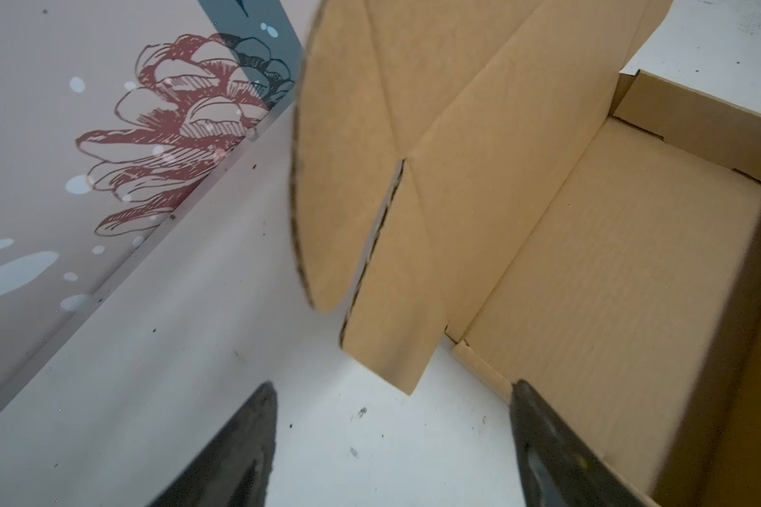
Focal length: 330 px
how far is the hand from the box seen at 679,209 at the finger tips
The box seen at 679,209 is 31.6 centimeters away.
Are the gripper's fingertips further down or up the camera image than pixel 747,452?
In the camera image, the gripper's fingertips appear further up.
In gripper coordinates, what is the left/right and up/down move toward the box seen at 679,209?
The gripper should go 25.0 centimeters to the right and 3.9 centimeters down.
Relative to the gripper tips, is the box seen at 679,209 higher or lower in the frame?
The box seen at 679,209 is higher in the frame.
